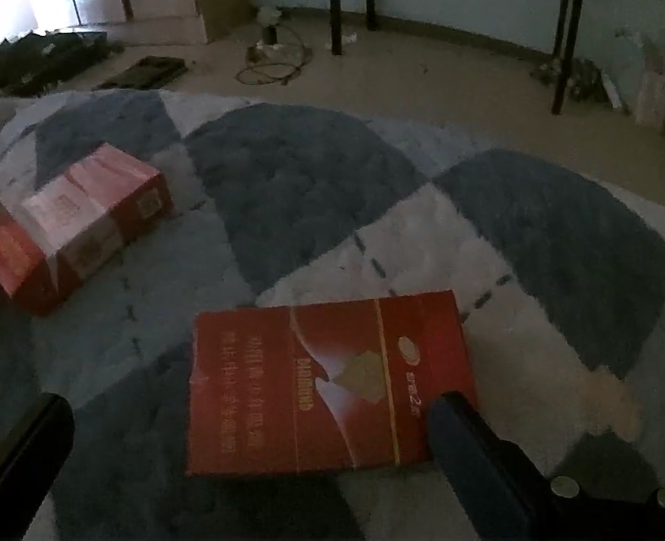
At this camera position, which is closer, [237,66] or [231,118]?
[231,118]

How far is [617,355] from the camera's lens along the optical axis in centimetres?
17.4

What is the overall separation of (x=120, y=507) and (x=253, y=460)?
0.204 ft

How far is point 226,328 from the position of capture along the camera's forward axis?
162mm

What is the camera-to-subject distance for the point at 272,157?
27.7cm

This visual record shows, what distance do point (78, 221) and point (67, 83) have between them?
179.3 cm

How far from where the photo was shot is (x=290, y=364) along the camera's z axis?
0.151 m

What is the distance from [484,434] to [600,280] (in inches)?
6.15

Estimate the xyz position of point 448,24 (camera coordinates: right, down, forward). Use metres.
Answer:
(0.557, -1.058, 1.697)

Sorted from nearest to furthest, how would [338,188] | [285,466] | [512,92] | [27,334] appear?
[285,466]
[27,334]
[338,188]
[512,92]

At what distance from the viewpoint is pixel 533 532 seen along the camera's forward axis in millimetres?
65

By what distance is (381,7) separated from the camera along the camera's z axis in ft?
5.722

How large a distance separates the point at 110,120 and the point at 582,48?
1.928 m

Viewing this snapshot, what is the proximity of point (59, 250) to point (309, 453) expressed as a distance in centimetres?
16.3

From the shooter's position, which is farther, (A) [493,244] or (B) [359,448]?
(A) [493,244]

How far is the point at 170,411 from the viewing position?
0.166 metres

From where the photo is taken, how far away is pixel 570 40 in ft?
3.867

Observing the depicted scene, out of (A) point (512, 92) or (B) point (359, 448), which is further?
(A) point (512, 92)

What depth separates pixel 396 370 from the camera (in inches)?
5.87

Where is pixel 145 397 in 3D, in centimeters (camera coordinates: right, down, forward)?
(-7.7, 5.4, 17.0)

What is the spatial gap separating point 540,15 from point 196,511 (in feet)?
6.628

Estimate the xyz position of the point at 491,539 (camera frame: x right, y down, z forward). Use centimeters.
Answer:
(3.6, 5.4, 7.6)

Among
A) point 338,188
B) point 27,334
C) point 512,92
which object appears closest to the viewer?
point 27,334
